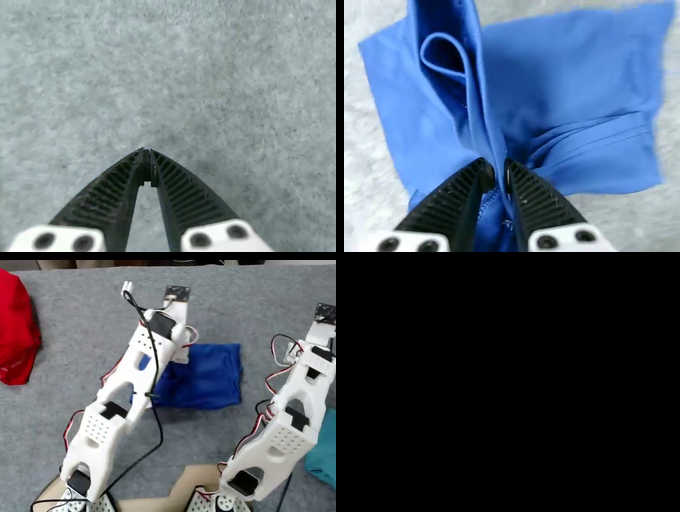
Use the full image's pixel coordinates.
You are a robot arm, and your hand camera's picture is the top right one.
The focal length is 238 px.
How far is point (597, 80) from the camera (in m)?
0.193
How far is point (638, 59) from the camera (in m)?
0.195
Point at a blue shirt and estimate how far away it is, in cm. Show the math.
Location: (570, 94)
Endpoints: (382, 126), (652, 126)
Span in the image = 652 − 382 = 270 px
Physical span ≈ 22.4 cm
Depth = focal length × physical span ÷ span in the image = 238 × 22.4 ÷ 270 = 19.7 cm
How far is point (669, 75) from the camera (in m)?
0.208
